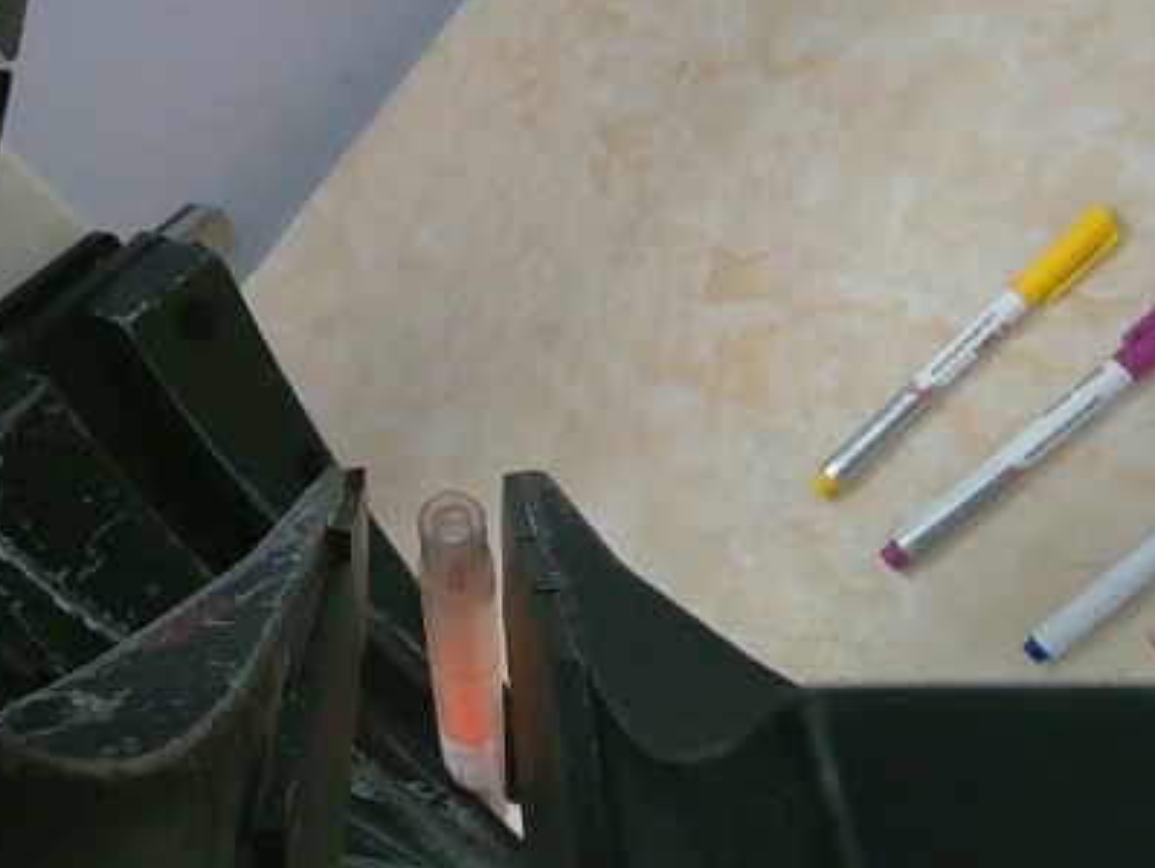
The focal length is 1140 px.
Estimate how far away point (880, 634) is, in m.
0.390
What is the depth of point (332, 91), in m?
0.785
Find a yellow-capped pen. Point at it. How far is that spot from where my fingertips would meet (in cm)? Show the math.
Where the fingertips would meet: pixel (438, 480), depth ≈ 14.9 cm
Yellow-capped pen: pixel (1089, 242), depth ≈ 39.3 cm
Forward = object depth - fingertip depth = 39.3 - 14.9 = 24.4 cm
Right of the fingertips ≈ 22.0 cm
Down from the fingertips ≈ -4.9 cm
Total distance = √(forward² + right² + down²) = √(24.4² + 22.0² + (-4.9)²) = 33.2 cm
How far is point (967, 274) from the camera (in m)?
0.428
